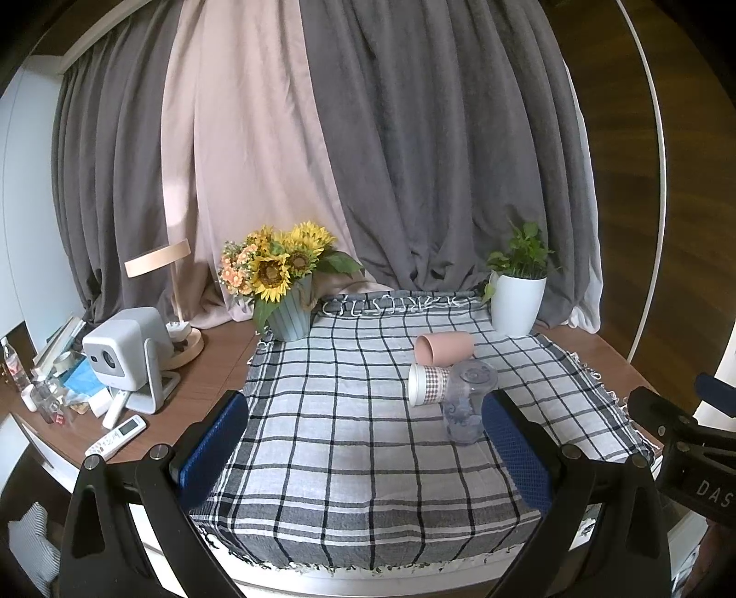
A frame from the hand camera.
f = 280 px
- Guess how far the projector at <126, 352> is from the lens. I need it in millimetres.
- 380 millimetres
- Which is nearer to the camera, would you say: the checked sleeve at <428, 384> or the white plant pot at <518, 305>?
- the checked sleeve
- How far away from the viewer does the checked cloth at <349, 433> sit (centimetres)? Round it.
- 42 centimetres
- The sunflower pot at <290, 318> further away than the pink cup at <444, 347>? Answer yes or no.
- yes
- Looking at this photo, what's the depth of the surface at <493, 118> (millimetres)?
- 541 millimetres
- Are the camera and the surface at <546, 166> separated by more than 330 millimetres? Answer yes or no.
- yes
